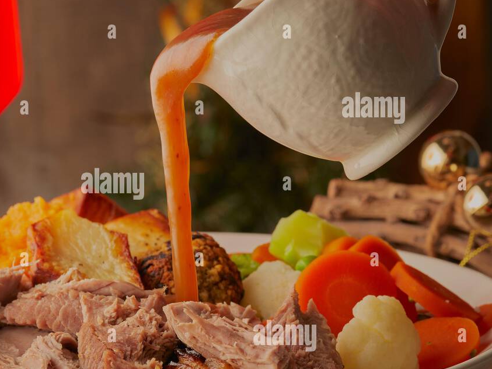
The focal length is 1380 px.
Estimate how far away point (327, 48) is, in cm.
44.4
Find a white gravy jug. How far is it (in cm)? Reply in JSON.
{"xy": [341, 47], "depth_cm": 44.4}
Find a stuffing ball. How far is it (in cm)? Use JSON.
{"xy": [208, 274], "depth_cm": 55.4}
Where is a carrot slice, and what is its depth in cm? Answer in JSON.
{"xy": [342, 285], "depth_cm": 54.0}
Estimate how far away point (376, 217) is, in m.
0.74
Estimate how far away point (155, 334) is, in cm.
47.3
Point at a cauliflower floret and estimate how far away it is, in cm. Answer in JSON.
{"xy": [378, 344], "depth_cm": 48.5}
